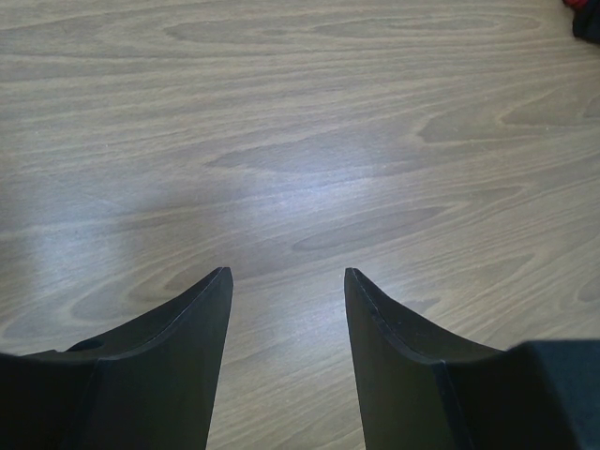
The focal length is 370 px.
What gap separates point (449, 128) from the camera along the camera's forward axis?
0.344 meters

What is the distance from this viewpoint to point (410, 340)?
76 millimetres

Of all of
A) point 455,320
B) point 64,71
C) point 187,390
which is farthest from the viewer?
point 455,320

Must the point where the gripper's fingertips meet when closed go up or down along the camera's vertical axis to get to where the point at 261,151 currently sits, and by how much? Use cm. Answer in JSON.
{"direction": "up", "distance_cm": 7.7}

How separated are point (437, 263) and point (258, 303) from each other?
0.171 meters

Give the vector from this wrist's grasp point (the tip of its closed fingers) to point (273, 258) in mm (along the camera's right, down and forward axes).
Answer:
(-16, 3, 128)

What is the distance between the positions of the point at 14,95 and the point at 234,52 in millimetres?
141

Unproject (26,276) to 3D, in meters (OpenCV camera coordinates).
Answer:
(-0.166, 0.028, 0.219)

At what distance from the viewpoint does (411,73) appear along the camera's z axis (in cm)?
32.7

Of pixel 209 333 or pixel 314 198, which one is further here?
pixel 314 198

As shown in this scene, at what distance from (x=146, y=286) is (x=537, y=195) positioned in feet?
1.286

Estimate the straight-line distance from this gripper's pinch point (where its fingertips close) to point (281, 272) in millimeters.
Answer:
132

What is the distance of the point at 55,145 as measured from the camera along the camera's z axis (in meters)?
0.225

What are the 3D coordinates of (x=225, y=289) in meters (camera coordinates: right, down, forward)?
(-0.028, 0.022, 0.136)

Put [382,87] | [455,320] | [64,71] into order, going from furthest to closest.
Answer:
[455,320] → [382,87] → [64,71]

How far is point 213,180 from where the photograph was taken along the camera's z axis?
10.28 inches

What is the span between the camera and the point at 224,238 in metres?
0.264

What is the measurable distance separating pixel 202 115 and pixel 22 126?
0.108m

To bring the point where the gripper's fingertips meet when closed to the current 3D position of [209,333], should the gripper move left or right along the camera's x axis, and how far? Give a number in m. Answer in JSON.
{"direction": "left", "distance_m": 0.022}

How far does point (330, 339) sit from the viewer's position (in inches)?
11.62

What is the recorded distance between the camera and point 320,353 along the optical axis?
11.49 inches

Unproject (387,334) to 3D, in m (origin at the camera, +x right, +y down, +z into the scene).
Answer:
(0.019, 0.023, 0.081)

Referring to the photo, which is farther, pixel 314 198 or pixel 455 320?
pixel 455 320

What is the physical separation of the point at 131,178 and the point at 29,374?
0.718 ft

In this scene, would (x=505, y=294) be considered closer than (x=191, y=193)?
No

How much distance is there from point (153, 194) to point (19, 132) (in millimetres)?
83

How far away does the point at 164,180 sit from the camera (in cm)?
24.9
